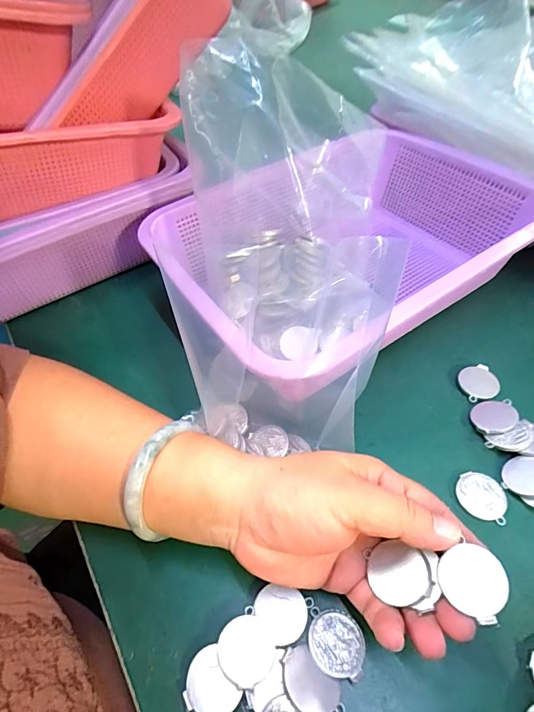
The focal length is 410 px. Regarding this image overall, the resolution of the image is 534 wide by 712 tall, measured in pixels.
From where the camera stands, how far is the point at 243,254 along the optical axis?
0.36m

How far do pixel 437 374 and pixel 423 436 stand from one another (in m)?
0.06

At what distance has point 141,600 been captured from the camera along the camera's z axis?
23.5 centimetres

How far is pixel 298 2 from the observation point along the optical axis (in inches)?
44.53

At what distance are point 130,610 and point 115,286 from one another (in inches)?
11.77

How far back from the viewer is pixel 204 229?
366mm

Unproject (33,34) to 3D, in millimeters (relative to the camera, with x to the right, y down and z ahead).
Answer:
(-146, -200, 254)

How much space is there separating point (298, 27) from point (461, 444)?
1.24m

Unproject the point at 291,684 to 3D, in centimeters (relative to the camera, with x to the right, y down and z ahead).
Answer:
(1.2, 15.9, 19.7)

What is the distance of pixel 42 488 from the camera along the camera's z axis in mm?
231

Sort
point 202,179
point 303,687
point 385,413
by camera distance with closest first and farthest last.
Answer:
point 303,687 → point 385,413 → point 202,179

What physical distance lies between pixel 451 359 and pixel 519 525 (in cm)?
13.4

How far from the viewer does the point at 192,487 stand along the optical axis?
0.685ft

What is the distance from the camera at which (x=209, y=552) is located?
24.9cm

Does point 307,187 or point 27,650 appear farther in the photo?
point 307,187

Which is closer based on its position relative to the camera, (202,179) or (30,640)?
(30,640)

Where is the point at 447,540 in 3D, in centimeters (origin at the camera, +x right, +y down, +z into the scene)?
(8.1, 8.2, 18.2)

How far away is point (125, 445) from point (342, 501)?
0.12m

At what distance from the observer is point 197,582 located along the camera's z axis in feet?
0.79

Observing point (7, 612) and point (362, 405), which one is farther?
point (362, 405)

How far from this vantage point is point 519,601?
22.4cm

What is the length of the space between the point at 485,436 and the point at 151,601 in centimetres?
23.9

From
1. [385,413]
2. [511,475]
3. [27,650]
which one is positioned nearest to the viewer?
[27,650]
